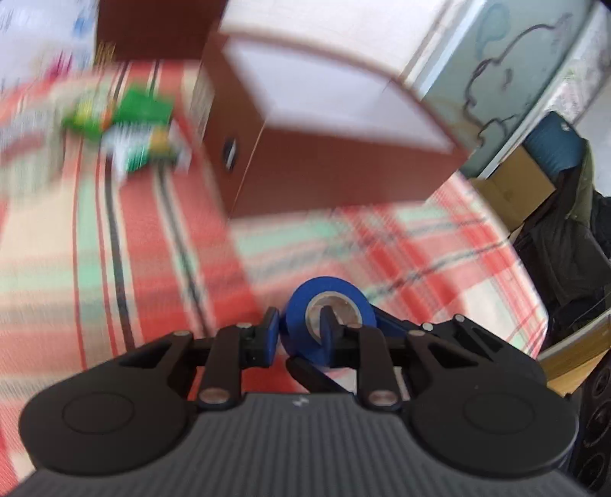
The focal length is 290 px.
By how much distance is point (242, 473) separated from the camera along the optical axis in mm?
38

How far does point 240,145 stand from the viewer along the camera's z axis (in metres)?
0.183

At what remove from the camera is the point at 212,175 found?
0.801 feet

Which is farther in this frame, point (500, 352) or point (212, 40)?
point (212, 40)

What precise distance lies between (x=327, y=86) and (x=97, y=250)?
1.115ft

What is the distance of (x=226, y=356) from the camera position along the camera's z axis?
0.079 meters

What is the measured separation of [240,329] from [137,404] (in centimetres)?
5.1

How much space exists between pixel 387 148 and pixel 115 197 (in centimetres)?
22.4

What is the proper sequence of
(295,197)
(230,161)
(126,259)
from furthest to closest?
(295,197) > (230,161) > (126,259)

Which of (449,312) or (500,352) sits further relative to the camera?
(449,312)

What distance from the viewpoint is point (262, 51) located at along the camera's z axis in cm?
26.3

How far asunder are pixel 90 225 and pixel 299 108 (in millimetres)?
304

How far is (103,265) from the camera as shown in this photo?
0.160m

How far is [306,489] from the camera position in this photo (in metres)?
0.035

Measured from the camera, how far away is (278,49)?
268 millimetres

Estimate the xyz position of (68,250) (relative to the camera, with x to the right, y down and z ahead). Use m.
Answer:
(-0.162, 0.003, 0.153)

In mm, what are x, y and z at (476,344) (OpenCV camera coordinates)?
(109, 60, 142)
